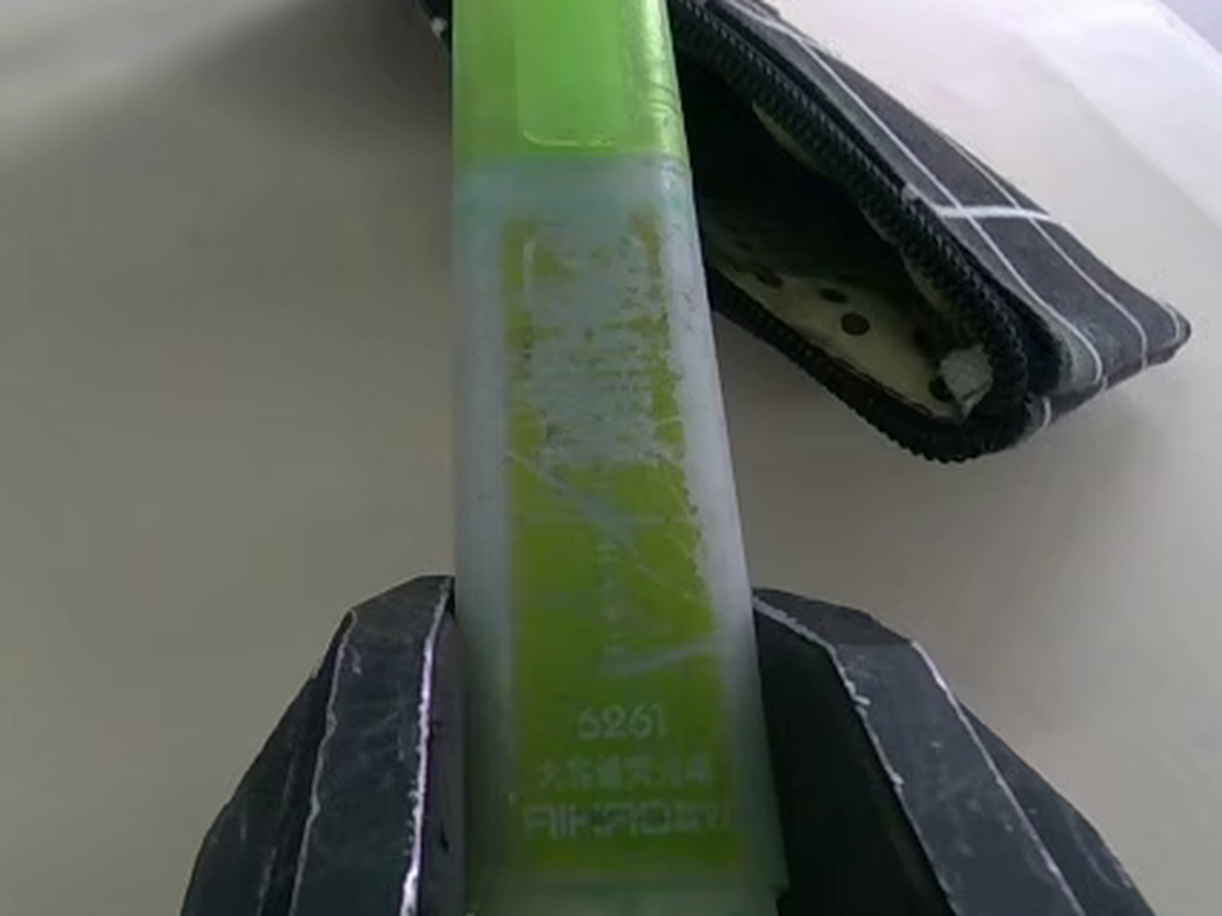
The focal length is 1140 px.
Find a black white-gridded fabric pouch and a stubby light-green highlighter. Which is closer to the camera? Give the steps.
Black white-gridded fabric pouch: pixel (991, 279), depth: about 15.8 cm
Stubby light-green highlighter: pixel (628, 865), depth: about 7.7 cm
Depths: 7.7 < 15.8
Closer to the camera: stubby light-green highlighter
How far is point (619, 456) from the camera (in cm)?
9.2
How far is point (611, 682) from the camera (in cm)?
8.2
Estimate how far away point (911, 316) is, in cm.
17.6
